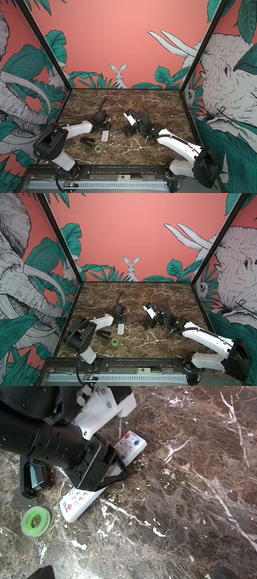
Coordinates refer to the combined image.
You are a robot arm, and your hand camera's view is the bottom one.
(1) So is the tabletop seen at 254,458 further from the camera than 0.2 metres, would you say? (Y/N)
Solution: Y
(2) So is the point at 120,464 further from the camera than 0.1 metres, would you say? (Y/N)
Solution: Y
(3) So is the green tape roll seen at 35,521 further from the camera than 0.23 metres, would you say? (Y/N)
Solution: Y
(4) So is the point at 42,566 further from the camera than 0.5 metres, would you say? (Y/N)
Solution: N
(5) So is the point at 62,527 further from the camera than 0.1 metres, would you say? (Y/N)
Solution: Y
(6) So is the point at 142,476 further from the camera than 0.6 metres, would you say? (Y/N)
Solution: N
